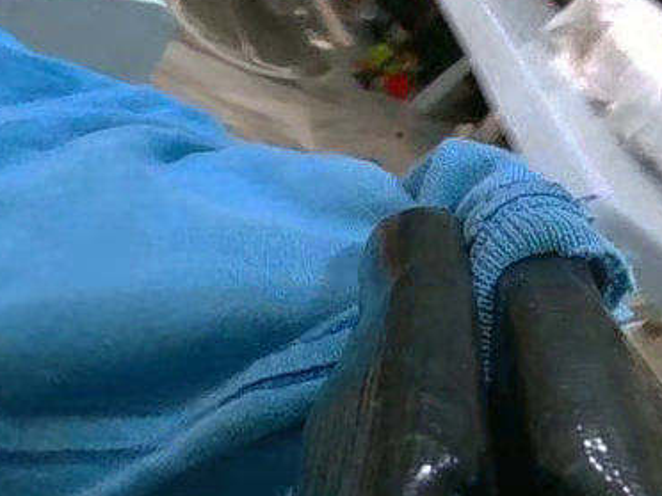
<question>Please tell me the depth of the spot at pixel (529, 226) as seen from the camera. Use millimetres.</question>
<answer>The camera is 79 mm from the spot at pixel (529, 226).</answer>
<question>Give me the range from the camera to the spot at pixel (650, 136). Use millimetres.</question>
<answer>I'd say 699 mm.</answer>
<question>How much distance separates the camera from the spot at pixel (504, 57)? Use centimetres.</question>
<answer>Approximately 68.7 cm.</answer>
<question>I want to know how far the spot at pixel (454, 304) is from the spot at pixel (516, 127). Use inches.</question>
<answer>Approximately 23.9 in.</answer>
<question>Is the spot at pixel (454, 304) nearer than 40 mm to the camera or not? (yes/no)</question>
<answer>No</answer>
